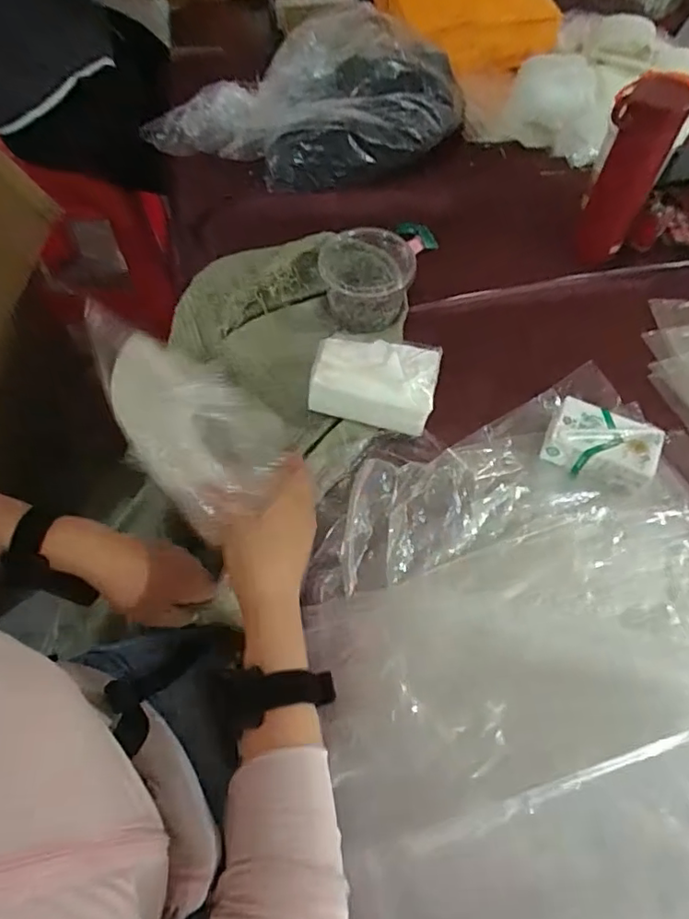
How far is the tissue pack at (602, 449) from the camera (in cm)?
61.7
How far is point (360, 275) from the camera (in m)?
0.67
